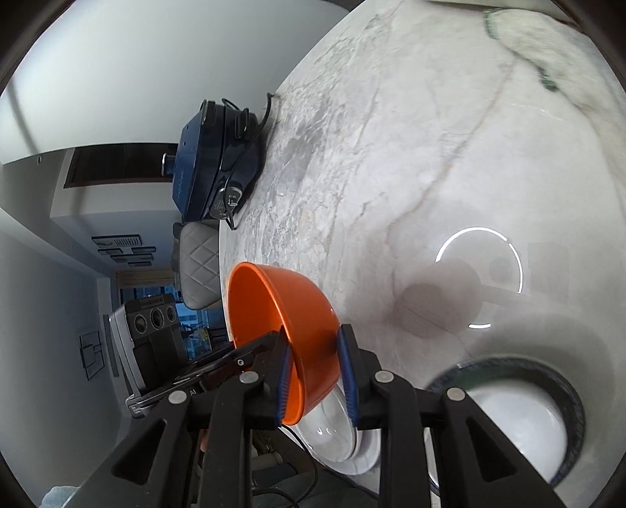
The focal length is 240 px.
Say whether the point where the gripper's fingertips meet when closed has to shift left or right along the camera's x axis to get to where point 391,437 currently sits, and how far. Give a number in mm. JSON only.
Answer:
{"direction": "right", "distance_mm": 19}

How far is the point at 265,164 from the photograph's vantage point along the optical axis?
0.472 metres

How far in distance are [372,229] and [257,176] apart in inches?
14.50

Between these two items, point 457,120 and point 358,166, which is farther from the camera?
point 358,166

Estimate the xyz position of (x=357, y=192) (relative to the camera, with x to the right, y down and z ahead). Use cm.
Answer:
(5.0, -8.9, 26.2)

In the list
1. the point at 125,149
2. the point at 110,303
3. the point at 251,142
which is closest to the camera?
the point at 251,142

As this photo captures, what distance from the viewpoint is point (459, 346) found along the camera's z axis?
167 millimetres

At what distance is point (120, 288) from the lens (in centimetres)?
392.0

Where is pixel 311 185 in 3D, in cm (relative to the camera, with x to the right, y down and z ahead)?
(-0.3, -12.4, 33.4)

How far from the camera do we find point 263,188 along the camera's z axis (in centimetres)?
48.2

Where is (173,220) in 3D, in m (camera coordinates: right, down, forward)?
(-1.488, -0.532, 2.196)

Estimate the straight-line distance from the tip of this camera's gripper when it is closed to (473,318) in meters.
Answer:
0.131

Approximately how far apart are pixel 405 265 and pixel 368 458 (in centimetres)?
23.8

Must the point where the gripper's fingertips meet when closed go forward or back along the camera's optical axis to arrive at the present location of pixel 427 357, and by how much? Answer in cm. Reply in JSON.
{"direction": "forward", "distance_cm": 6.4}

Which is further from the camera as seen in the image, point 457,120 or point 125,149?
point 125,149

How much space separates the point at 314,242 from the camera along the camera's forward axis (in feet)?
1.104

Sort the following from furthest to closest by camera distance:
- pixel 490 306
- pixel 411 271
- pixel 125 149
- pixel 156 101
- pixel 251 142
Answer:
1. pixel 125 149
2. pixel 156 101
3. pixel 251 142
4. pixel 411 271
5. pixel 490 306

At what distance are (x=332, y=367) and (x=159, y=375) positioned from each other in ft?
0.530

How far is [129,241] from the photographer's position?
247.4 cm

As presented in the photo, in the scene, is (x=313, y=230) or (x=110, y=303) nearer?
(x=313, y=230)

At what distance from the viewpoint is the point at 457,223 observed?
0.168 m

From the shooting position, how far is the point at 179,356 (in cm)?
20.5

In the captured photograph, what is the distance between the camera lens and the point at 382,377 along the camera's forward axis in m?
0.074

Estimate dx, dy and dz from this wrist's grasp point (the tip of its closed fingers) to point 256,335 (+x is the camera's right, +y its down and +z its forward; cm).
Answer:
(-4.9, 1.9, 6.4)

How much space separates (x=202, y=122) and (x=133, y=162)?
3068 millimetres

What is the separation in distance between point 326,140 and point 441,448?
347 mm

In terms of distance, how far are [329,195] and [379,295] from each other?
147mm
